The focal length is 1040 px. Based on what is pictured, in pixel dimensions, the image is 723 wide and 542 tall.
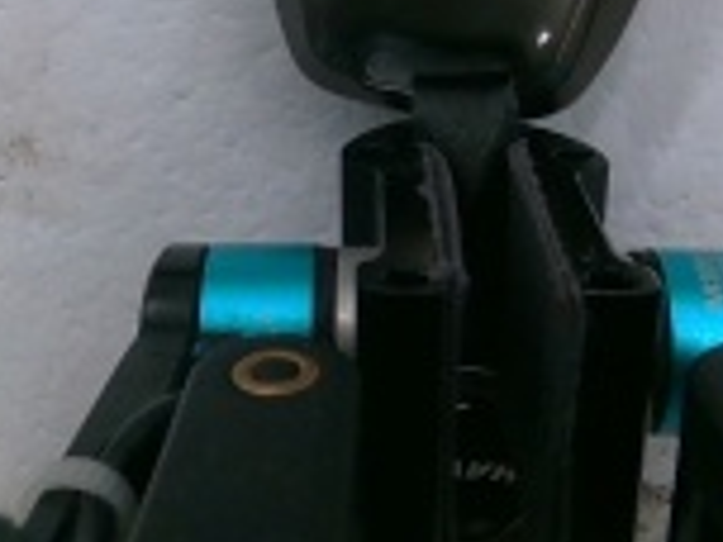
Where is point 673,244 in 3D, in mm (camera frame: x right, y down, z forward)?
(34, -3, 112)

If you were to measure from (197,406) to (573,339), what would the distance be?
0.027m

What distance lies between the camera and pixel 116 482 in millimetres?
70

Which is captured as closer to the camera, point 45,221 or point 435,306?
point 435,306

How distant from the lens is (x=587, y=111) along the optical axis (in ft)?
0.365

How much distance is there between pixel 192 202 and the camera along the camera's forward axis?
117 mm

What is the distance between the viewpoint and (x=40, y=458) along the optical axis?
12.2 cm

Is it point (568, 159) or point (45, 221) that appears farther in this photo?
point (45, 221)

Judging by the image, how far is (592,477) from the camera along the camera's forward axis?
79 millimetres

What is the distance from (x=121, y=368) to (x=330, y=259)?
0.058 ft

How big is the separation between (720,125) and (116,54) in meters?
0.068

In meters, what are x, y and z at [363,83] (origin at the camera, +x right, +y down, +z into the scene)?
(0.000, -0.016, 0.087)

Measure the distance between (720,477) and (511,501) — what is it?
0.025m

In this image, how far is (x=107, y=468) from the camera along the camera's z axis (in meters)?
0.071

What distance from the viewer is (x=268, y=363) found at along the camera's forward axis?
2.92 inches

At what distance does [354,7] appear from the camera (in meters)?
0.082

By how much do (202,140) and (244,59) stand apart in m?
0.010

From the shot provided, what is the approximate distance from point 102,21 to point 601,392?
7.2 centimetres

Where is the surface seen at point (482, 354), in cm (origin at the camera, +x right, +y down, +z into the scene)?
(1.0, 0.7, 9.0)

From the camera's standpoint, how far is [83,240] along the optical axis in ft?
0.391
